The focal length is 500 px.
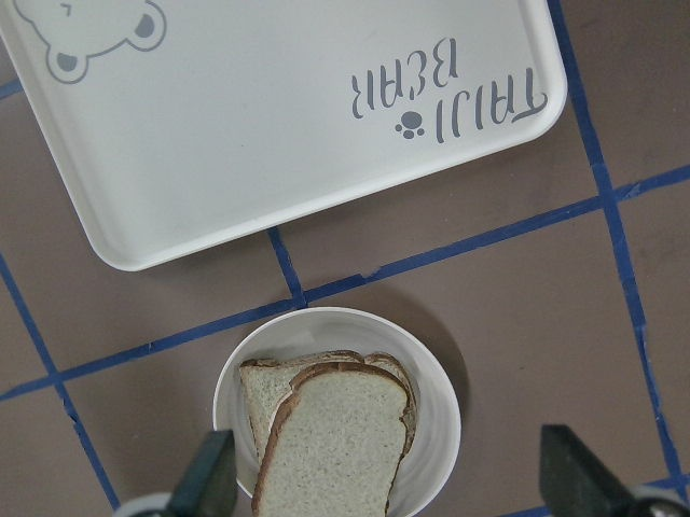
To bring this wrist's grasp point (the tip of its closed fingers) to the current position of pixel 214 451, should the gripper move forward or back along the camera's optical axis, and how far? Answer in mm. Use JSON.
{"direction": "back", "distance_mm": 29}

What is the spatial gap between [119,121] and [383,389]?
11.56 inches

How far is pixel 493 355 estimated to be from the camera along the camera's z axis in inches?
15.74

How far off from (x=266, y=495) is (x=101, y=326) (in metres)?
0.20

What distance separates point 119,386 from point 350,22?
361mm

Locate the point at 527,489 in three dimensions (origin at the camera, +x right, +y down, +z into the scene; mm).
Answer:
(151, 194, 420)

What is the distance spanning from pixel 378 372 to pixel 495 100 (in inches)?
8.49

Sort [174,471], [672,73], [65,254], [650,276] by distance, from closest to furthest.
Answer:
1. [672,73]
2. [650,276]
3. [65,254]
4. [174,471]

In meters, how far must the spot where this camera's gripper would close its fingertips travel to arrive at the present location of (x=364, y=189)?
0.24

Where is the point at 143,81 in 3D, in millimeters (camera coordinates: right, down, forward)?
(-157, -137, 386)

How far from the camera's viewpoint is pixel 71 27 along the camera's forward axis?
0.38m

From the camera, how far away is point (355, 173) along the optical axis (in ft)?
1.25

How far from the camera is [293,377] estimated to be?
1.237 feet

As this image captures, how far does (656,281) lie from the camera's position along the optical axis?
0.37 m

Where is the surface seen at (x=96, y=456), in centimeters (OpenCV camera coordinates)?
(-23.3, 18.4, 46.4)

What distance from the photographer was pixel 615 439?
1.318 feet

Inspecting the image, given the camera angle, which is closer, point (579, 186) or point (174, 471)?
point (579, 186)

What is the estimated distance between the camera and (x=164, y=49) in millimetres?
379

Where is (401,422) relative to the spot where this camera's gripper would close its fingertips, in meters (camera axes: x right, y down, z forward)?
(0.030, 0.069, 0.228)

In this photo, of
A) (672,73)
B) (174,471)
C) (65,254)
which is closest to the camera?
(672,73)

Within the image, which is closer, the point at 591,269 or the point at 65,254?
the point at 591,269

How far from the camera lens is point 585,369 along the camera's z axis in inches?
15.47

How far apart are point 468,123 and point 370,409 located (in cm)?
22.6

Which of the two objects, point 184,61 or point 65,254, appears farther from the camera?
point 65,254

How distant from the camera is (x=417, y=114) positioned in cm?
36.7

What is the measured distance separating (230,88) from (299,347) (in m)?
0.21

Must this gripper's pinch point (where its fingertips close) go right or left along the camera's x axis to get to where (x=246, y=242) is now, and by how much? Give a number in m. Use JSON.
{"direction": "left", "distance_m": 0.093}
